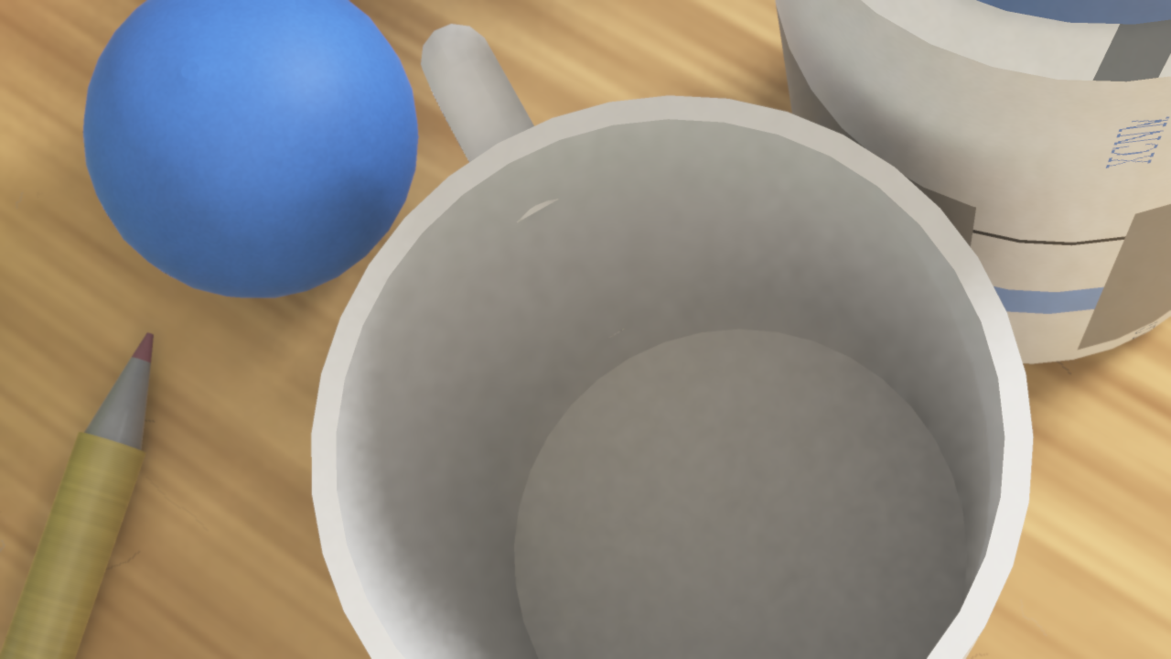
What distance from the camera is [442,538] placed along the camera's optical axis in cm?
24.9

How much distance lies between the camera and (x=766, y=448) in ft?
0.971

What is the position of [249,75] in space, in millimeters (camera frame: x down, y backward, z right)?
(-40, -273, -53)

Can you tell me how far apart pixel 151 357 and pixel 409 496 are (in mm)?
102

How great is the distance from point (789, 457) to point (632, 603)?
36mm

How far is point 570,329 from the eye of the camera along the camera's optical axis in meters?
0.273

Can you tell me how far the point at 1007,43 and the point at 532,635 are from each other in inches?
6.06

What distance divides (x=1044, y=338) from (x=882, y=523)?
0.137 ft

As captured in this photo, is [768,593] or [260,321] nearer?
[768,593]

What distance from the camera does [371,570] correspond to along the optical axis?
0.206 metres

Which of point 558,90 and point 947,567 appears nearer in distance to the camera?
point 947,567

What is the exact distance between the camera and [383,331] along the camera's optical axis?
0.213 m

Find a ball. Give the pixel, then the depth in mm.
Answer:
[251, 140], 272 mm

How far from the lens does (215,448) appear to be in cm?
31.7

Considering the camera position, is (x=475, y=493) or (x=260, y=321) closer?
(x=475, y=493)

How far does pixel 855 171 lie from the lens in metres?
0.201

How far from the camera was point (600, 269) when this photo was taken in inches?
10.08

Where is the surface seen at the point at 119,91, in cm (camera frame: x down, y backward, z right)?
(-3.8, -27.8, -7.5)
